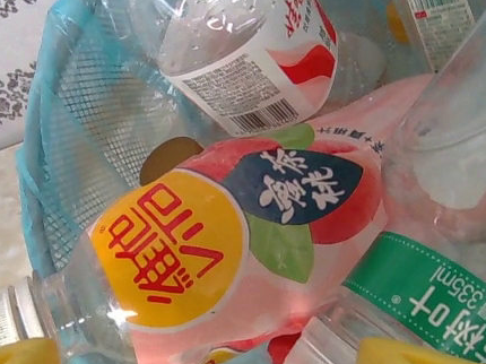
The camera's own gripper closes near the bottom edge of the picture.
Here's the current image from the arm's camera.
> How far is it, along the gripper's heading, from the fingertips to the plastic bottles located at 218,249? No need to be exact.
~3 centimeters
